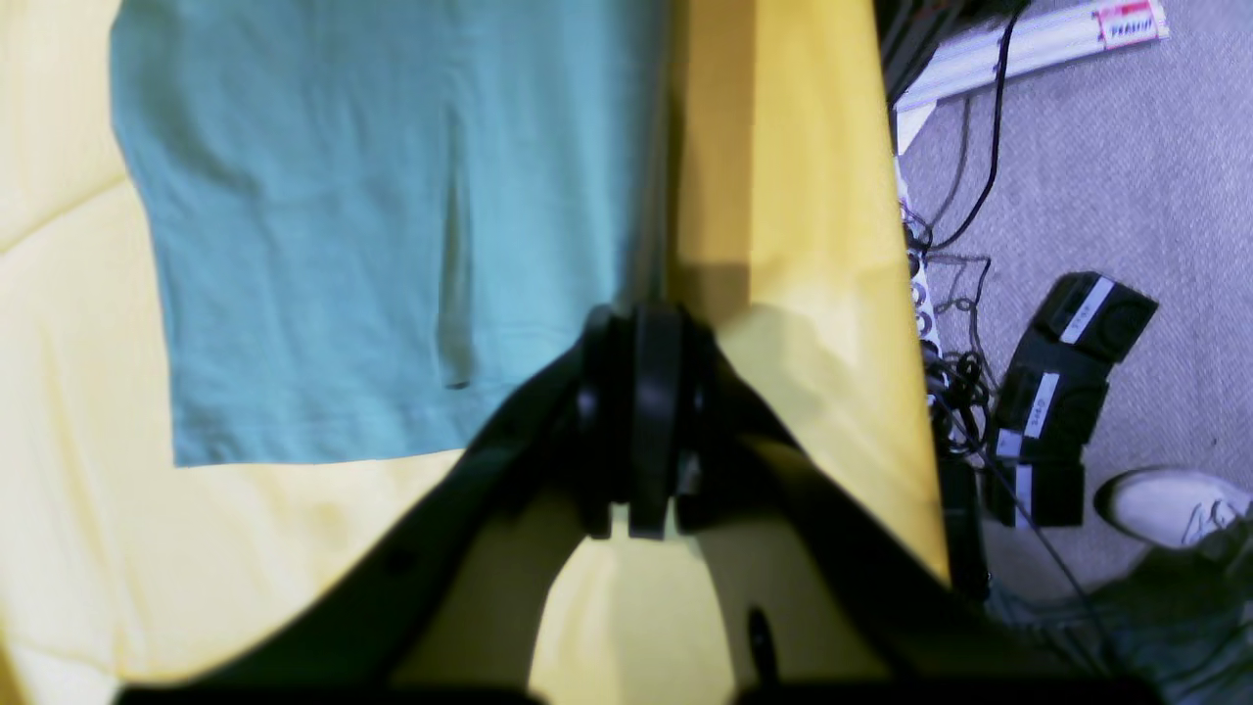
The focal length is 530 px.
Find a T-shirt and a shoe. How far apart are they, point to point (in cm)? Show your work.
T-shirt: at (371, 214), depth ≈ 19.5 cm
Shoe: at (1165, 498), depth ≈ 74.2 cm
Gap across the image ≈ 88.5 cm
Depth gap = 74.2 − 19.5 = 54.7 cm
Straight-line distance = √(gap across the image² + depth gap²) = √(88.5² + 54.7²) = 104.0 cm
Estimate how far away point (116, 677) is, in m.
0.269
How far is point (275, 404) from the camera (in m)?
0.220
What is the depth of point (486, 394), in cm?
19.5
